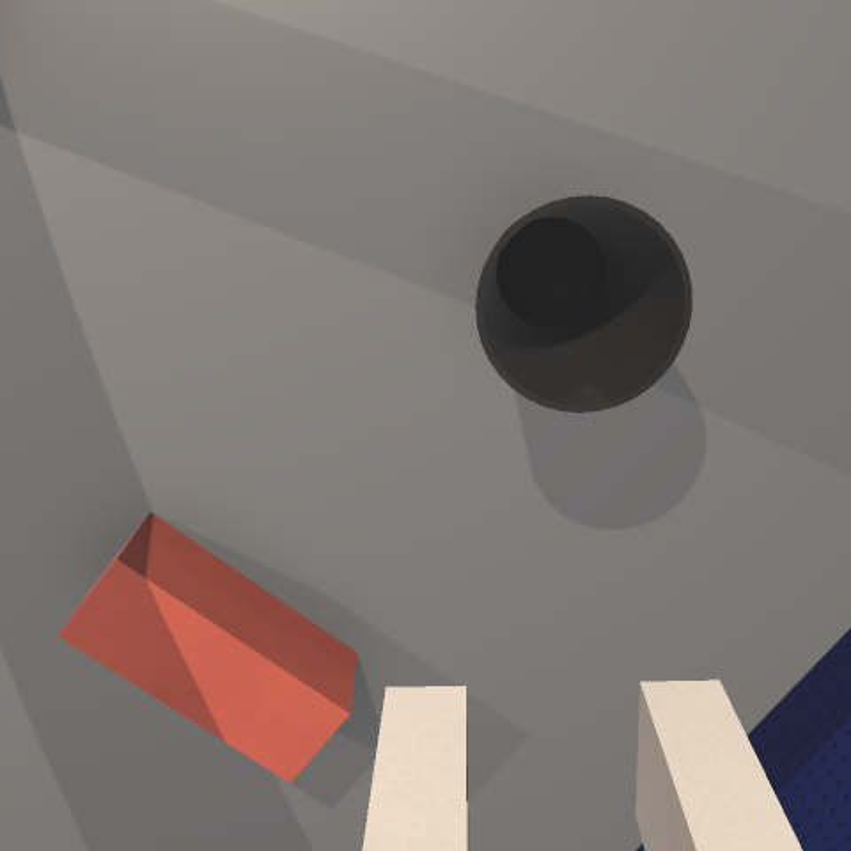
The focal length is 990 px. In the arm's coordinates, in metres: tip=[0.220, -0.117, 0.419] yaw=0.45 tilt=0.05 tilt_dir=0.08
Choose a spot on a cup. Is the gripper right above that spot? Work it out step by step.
Cup: pixel (584, 304)
Where the gripper would land: (453, 296)
Error right in the picture ≈ 0.064 m
Error up in the picture ≈ -0.004 m
Picture right, in the arm's axes = (cos(yaw), sin(yaw)) = (cos(0.45), sin(0.45)) = (0.900, 0.435)
Picture up, in the arm's axes = (-sin(yaw), cos(yaw)) = (-0.435, 0.900)
Move = error right × picture right + error up × picture up = 0.064 × (0.900, 0.435) + (-0.004) × (-0.435, 0.900) = (0.059, 0.024) m
New position = tip + move = (0.220, -0.117) + (0.059, 0.024) = (0.279, -0.093) m
Distance to move = √(0.059² + 0.024²) = 0.064 m
Lined up (within 0.02 m)? 0.064 ≥ 0.02, so no
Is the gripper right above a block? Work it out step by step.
Block: pixel (217, 648)
Where the gripper would land: (453, 296)
Error right in the picture ≈ -0.115 m
Error up in the picture ≈ -0.153 m
Picture right, in the arm's axes = (cos(yaw), sin(yaw)) = (cos(0.45), sin(0.45)) = (0.900, 0.435)
Picture up, in the arm's axes = (-sin(yaw), cos(yaw)) = (-0.435, 0.900)
Move = error right × picture right + error up × picture up = -0.115 × (0.900, 0.435) + (-0.153) × (-0.435, 0.900) = (-0.037, -0.188) m
New position = tip + move = (0.220, -0.117) + (-0.037, -0.188) = (0.183, -0.305) m
Distance to move = √((-0.037)² + (-0.188)²) = 0.192 m
Lined up (within 0.02 m)? 0.192 ≥ 0.02, so no
